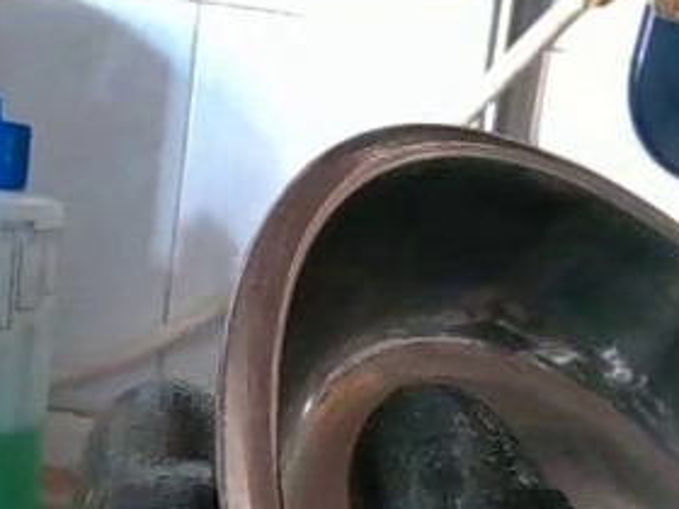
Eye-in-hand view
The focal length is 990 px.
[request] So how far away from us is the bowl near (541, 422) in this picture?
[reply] Roughly 19.0 cm
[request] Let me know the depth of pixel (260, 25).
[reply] Roughly 53.2 cm
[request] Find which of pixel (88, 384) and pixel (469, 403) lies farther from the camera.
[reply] Pixel (88, 384)
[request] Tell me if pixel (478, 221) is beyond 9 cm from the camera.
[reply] Yes
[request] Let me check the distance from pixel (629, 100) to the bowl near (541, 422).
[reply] Roughly 41.2 cm
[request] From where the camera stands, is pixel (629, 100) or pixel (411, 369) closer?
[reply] Pixel (411, 369)
